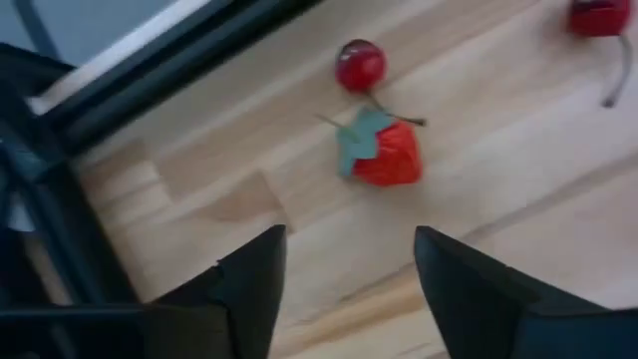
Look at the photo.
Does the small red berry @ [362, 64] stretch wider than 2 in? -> No
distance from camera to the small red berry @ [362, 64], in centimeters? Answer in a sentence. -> In camera coordinates, the small red berry @ [362, 64] has a depth of 14.4 cm.
